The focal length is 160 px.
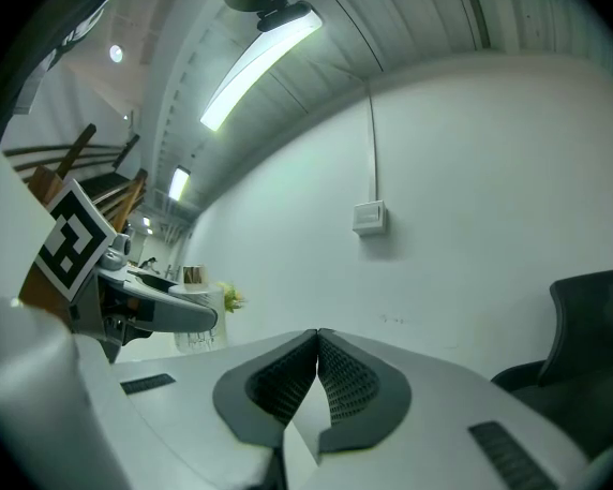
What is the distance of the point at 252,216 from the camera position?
3.344 ft

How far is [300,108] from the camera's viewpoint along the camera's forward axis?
105.5cm

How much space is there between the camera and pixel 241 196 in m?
1.298

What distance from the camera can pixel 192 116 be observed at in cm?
120.6

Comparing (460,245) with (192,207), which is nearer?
(460,245)

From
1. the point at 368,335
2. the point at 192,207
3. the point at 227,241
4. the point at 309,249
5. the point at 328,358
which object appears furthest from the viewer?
the point at 192,207

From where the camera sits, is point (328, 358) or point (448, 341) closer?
point (328, 358)

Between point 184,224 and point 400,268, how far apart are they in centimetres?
456.1

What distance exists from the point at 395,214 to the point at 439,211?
12.1cm

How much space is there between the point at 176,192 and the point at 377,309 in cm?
312.4

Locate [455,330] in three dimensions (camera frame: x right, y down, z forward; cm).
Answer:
(30.2, 18.1, 23.0)

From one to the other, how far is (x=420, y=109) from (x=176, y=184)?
9.596ft

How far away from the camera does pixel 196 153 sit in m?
1.719

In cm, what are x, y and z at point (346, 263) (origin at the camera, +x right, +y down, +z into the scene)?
(11.9, 5.5, 47.0)

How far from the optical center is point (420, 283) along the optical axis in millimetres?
317

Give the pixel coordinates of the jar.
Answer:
(195, 338)

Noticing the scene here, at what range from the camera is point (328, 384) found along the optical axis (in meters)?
0.085

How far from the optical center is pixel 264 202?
97.6cm
